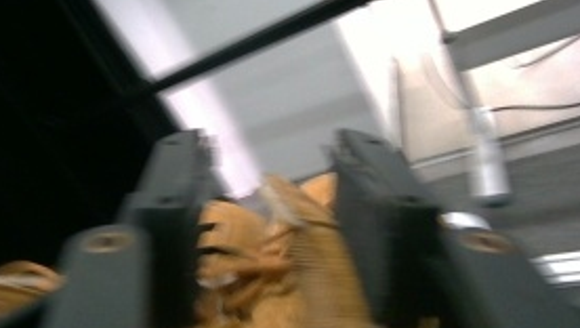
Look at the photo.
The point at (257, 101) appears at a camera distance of 1.69 m.
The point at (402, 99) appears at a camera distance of 2.12 m.
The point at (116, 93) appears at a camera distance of 1.25 m.
